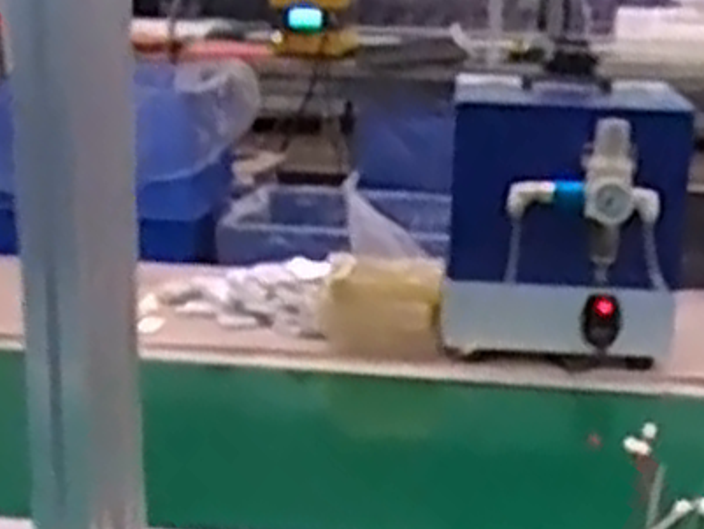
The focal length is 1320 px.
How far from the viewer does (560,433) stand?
4.526 feet

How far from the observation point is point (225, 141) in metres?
2.812

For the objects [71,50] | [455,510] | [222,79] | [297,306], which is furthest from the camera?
[222,79]

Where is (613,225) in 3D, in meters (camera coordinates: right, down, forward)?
(0.257, -0.038, 1.291)

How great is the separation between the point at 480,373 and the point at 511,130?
252 mm

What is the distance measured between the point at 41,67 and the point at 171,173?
69.10 inches

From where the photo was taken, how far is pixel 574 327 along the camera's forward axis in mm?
1338

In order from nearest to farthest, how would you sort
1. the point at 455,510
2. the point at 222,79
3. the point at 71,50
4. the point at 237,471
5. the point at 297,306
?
the point at 71,50
the point at 237,471
the point at 455,510
the point at 297,306
the point at 222,79

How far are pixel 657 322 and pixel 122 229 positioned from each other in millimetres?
668

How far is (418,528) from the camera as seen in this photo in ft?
4.436

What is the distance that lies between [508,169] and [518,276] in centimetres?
10.9

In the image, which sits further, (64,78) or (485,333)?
(485,333)

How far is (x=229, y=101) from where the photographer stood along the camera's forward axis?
2.821 meters

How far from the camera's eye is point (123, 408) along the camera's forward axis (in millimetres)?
937

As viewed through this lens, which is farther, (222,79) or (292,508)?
(222,79)

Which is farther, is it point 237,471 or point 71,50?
point 237,471

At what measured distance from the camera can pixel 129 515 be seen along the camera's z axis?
956 millimetres

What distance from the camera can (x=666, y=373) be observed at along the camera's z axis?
1388mm

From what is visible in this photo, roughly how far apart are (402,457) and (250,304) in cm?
28.1

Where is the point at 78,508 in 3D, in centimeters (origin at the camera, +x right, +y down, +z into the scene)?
(-19.0, 16.9, 92.2)

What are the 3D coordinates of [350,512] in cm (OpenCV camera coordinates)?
(-0.2, 24.4, 130.2)

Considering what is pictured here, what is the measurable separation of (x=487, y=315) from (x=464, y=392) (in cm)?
8.9

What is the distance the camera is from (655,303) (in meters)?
1.357
